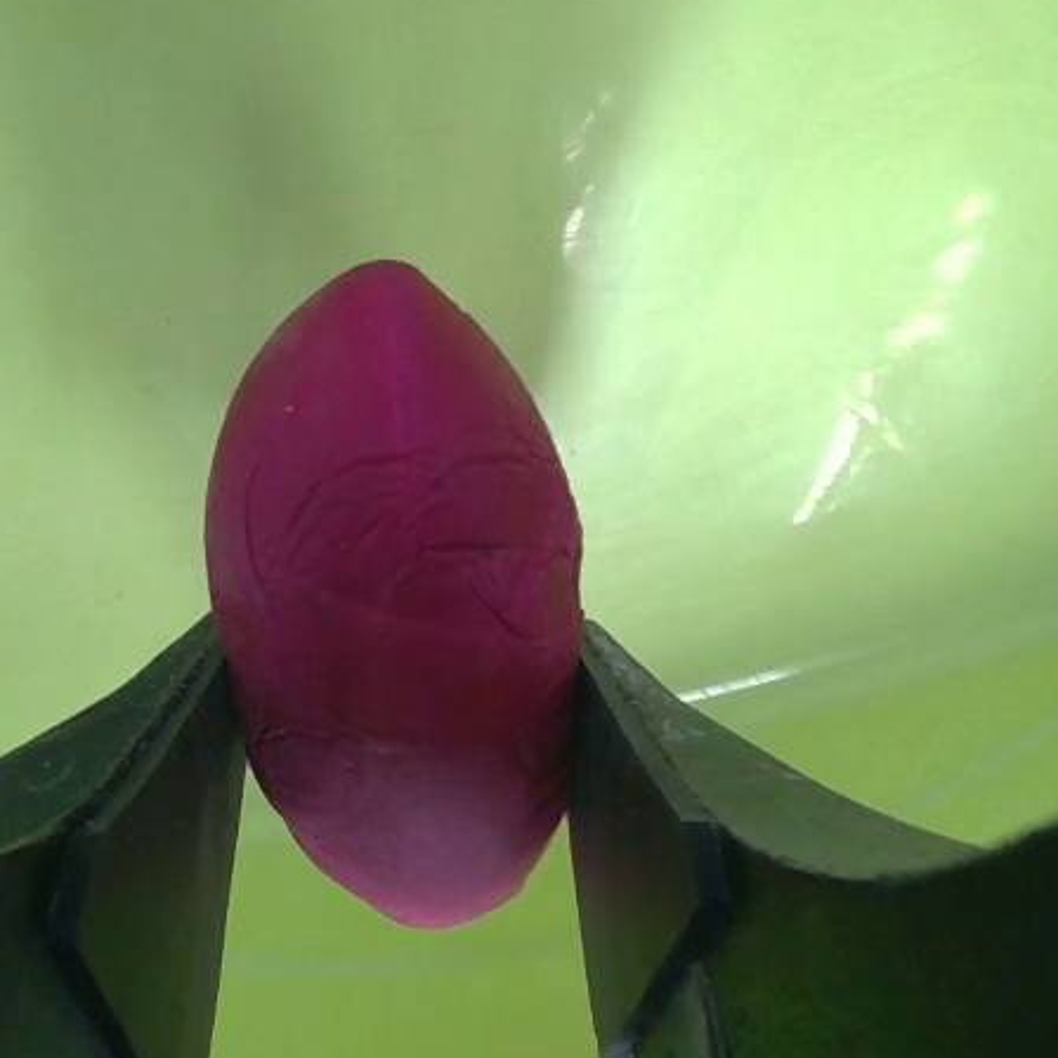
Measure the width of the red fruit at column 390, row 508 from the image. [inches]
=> About 1.6in
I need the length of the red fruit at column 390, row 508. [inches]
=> About 3.2in
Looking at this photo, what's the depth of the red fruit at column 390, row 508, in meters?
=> About 0.103m
